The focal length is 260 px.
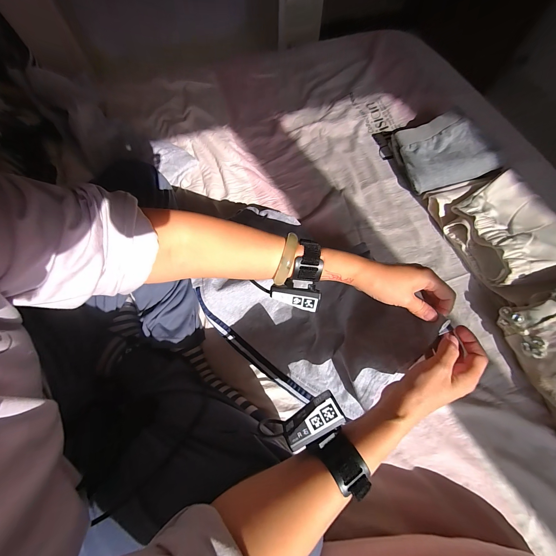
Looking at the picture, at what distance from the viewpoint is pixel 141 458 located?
0.33 metres

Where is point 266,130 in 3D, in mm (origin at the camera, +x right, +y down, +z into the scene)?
(-29, -394, 684)

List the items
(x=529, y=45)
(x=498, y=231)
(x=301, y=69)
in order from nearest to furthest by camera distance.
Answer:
(x=498, y=231) → (x=301, y=69) → (x=529, y=45)

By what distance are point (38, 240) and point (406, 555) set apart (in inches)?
19.94

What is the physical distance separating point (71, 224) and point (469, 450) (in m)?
0.60

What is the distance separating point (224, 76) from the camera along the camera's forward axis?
74.6 centimetres

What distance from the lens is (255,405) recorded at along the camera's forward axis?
45.2 centimetres

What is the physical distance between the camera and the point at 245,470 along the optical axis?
11.97 inches

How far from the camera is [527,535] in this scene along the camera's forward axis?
0.37 meters

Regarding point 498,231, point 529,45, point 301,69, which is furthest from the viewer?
point 529,45

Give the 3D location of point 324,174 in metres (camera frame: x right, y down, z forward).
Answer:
(0.114, -0.257, 0.635)

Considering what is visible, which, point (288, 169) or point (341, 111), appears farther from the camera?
point (341, 111)

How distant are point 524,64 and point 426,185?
175.1 cm

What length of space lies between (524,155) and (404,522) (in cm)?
89.8

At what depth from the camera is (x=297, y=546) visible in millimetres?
231

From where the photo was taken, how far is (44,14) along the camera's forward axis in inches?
35.45

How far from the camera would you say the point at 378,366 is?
380 mm

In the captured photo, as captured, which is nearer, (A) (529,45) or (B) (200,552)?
(B) (200,552)

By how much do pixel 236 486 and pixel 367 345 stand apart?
9.64 inches

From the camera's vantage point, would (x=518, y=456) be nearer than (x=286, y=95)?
Yes

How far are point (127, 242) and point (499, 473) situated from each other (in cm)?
60.4

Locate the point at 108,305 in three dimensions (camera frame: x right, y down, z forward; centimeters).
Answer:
(-30.1, 4.9, 45.7)

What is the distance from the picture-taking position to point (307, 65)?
0.79m
